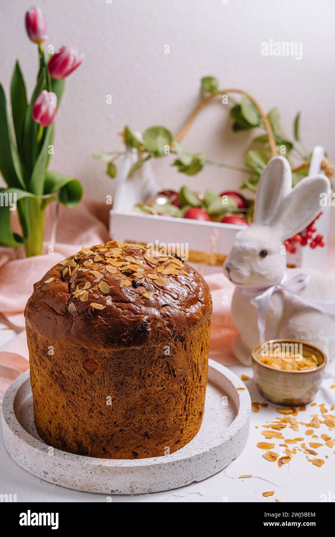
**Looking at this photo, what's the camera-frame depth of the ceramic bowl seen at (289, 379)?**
About 29.4 inches

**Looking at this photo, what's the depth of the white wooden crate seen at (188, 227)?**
About 38.6 inches

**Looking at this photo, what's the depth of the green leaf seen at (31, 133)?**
About 37.5 inches

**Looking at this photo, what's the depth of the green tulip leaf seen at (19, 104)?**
About 38.5 inches

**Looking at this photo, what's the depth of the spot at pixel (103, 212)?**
About 46.2 inches

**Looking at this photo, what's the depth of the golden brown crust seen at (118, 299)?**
About 25.6 inches

